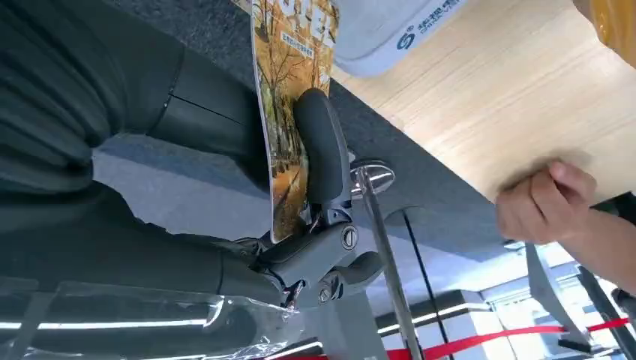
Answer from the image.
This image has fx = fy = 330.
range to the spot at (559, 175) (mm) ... 326
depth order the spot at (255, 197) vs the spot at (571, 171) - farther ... spot at (255, 197)
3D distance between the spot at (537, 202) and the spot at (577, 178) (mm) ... 43
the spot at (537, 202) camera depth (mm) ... 343
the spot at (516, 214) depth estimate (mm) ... 360
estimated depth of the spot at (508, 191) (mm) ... 369
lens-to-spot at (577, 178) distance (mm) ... 325
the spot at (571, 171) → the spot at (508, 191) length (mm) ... 63
